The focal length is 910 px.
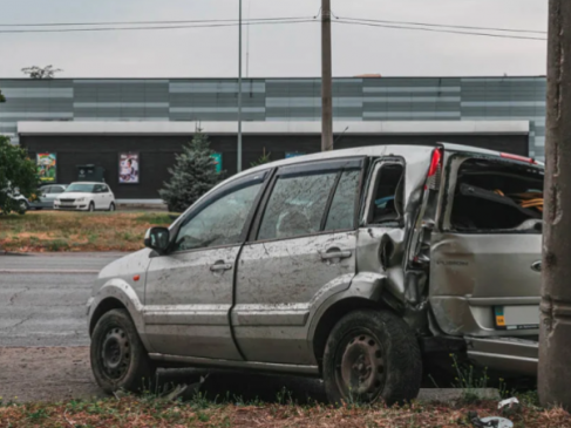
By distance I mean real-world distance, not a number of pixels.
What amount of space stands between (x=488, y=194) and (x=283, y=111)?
4861 cm

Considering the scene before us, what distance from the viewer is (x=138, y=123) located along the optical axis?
5227 cm

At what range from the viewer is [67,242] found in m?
24.9

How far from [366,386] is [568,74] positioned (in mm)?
2126

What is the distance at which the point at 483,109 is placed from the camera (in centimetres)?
5371

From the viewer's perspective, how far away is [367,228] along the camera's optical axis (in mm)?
5668

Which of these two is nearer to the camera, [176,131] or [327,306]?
[327,306]

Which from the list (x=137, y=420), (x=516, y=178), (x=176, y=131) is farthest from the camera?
(x=176, y=131)

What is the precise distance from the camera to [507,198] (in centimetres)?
605

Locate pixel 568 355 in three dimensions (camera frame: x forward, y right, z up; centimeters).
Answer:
(460, 144, -72)

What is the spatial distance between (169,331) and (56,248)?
1839cm

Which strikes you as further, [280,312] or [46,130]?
[46,130]

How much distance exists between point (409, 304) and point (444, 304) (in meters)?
0.21

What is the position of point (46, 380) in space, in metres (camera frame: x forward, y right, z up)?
(7.65, -1.99, -1.39)

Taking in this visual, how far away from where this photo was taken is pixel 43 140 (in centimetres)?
5377

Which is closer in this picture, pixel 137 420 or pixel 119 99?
pixel 137 420

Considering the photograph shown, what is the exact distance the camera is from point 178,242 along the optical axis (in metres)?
7.05

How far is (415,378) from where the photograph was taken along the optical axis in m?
5.27

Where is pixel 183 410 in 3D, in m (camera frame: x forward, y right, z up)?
(5.40, -0.60, -1.16)

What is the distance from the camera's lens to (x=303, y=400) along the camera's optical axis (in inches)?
268

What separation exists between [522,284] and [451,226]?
22.9 inches

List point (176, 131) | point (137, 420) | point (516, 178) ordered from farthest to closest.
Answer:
point (176, 131)
point (516, 178)
point (137, 420)

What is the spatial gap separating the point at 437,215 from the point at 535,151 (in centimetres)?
4827
